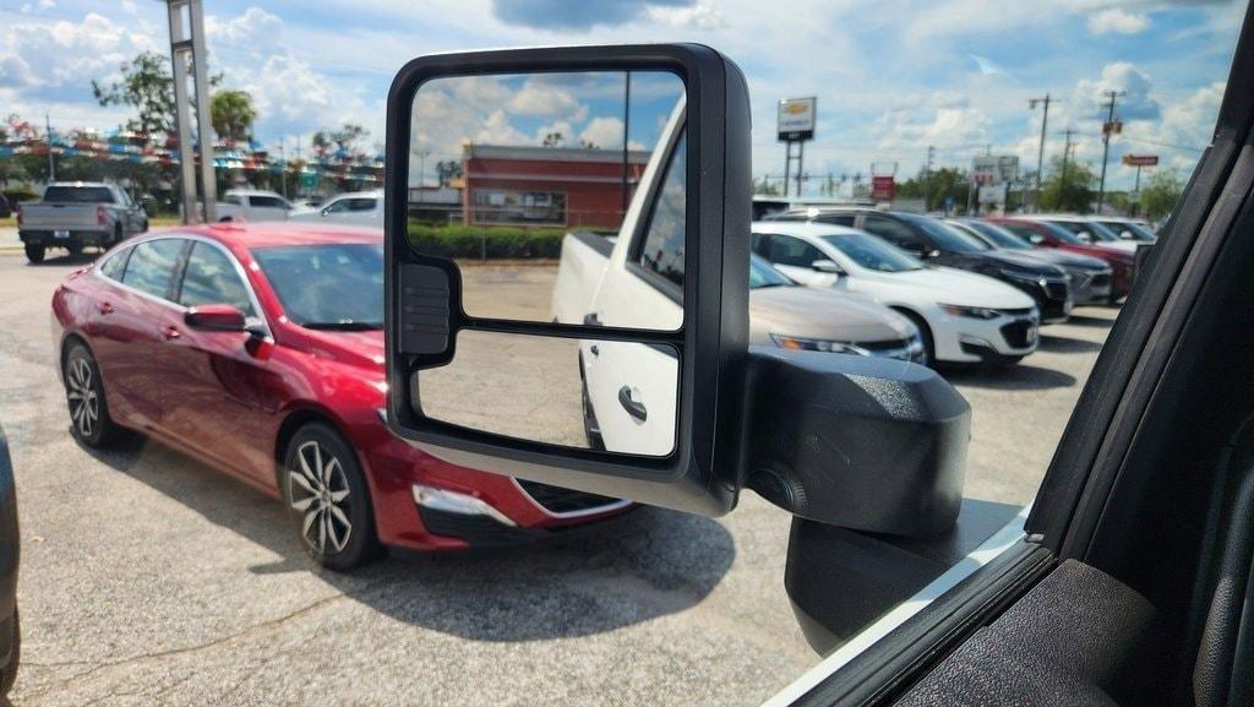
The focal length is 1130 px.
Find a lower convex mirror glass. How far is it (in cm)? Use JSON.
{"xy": [557, 391], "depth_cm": 78.5}
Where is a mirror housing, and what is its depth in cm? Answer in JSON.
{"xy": [703, 289], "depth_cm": 62.1}
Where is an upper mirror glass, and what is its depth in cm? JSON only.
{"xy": [555, 192], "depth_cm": 76.7}
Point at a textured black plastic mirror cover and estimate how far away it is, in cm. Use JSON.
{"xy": [856, 440], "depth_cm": 71.9}
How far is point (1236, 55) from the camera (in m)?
0.70
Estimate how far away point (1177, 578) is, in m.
0.75
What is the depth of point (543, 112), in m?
0.70
